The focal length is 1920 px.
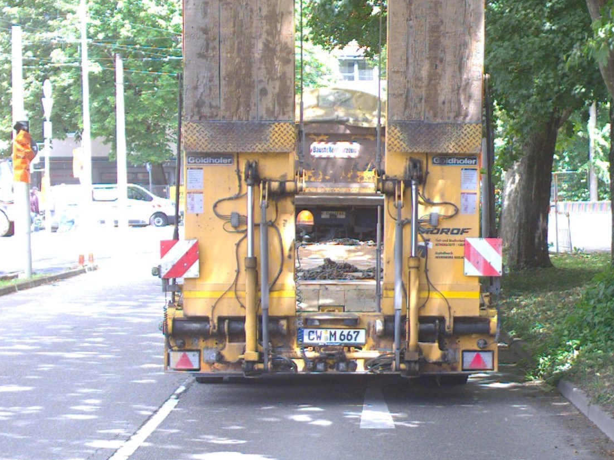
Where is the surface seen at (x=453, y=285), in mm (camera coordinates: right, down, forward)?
(1074, 408, 14017)

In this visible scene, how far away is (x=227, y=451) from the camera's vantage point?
1191cm

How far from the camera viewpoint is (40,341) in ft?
68.6

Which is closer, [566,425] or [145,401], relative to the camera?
[566,425]

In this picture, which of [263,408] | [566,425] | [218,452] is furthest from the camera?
[263,408]

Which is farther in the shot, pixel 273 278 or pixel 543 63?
pixel 543 63

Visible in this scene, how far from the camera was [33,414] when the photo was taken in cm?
1400

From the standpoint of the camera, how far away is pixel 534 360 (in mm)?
17840

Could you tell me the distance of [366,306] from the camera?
47.6 ft

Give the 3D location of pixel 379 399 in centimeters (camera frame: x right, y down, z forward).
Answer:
(58, 133, 1515)

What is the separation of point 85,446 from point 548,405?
4084 millimetres

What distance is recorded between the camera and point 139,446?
40.0ft

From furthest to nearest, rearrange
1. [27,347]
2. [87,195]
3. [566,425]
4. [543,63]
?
[87,195]
[543,63]
[27,347]
[566,425]

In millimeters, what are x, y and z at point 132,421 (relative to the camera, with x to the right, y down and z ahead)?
(-1230, 1342, 13601)

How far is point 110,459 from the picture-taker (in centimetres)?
1172

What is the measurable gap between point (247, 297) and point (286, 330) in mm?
379

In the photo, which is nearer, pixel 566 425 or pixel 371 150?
pixel 566 425

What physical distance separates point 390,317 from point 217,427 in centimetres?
157

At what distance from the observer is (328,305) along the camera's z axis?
48.2 feet

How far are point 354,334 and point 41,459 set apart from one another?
10.9 feet

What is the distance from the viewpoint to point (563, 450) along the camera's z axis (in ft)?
39.3

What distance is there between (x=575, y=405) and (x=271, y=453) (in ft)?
11.5

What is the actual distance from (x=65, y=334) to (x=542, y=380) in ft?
23.6
